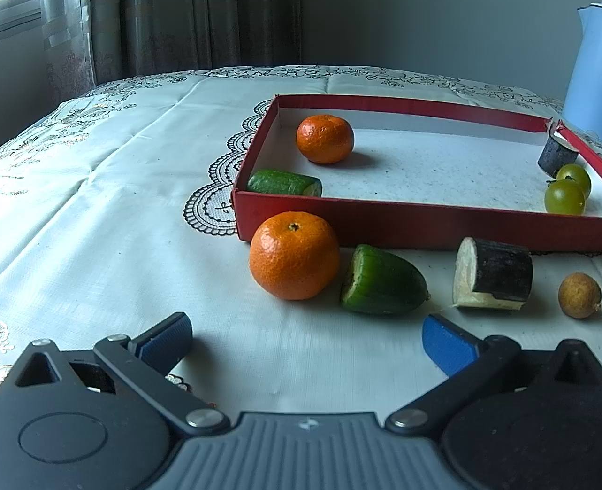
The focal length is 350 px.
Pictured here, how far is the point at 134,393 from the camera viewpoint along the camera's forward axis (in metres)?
0.071

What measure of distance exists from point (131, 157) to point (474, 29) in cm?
114.0

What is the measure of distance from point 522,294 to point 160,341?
0.155 m

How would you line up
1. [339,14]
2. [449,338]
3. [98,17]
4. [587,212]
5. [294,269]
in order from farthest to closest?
1. [339,14]
2. [98,17]
3. [587,212]
4. [294,269]
5. [449,338]

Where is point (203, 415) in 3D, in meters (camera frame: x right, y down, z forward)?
(-0.020, 0.035, 0.064)

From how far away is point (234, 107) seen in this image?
39.1 cm

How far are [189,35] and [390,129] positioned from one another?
0.704m

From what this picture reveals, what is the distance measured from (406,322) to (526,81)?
120.2 centimetres

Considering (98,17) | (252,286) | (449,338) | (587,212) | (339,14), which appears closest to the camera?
(449,338)

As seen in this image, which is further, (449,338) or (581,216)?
(581,216)

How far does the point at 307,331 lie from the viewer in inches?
6.00

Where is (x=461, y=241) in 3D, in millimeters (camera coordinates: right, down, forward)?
(90, -2, 183)

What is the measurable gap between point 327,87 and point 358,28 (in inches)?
32.50

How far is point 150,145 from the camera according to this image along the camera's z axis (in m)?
0.311

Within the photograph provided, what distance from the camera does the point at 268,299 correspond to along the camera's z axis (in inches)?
6.57

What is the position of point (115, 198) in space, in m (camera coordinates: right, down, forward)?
(-0.142, -0.035, 0.240)

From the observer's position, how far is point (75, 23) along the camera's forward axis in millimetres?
519

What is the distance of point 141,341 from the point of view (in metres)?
0.101

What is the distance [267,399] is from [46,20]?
2.922 feet

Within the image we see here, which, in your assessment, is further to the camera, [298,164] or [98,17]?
[98,17]

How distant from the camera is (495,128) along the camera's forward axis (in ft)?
1.022

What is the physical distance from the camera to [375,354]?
0.142m

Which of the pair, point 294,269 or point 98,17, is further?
point 98,17
